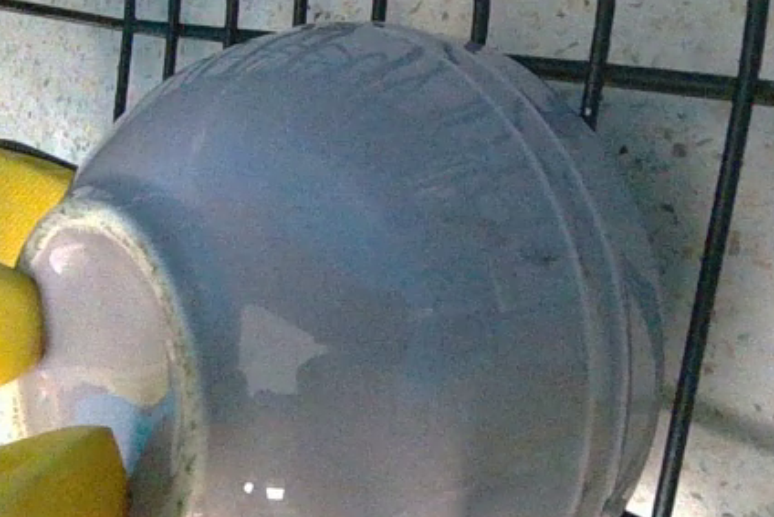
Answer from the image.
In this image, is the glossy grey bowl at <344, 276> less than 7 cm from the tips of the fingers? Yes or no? yes
